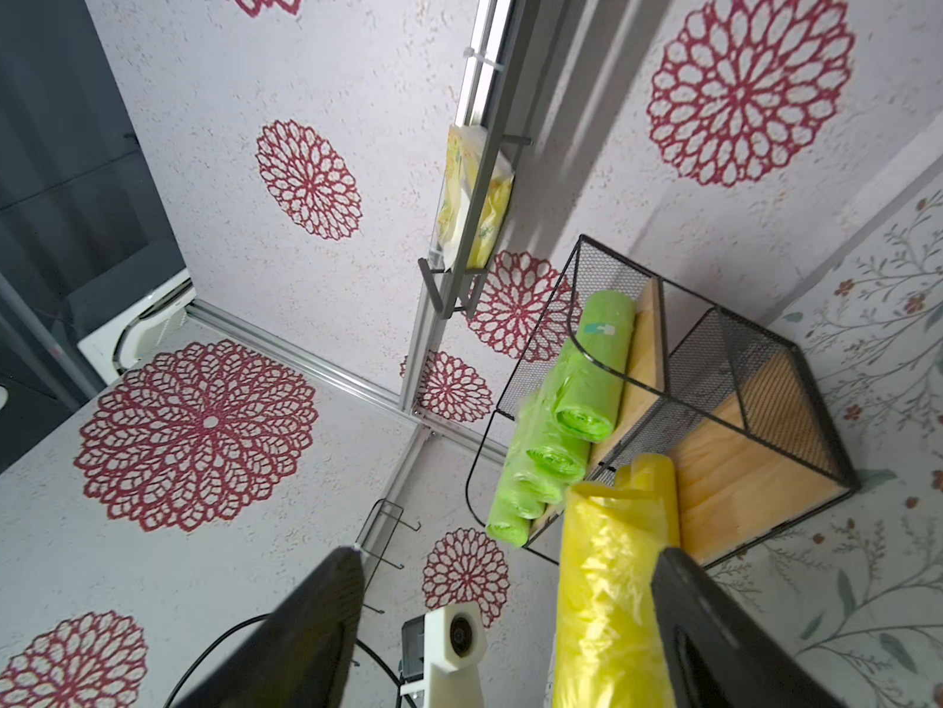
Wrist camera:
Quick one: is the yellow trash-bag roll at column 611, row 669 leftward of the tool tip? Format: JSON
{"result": false}

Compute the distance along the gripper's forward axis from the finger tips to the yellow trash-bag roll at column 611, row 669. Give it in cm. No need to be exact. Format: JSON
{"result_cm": 3}

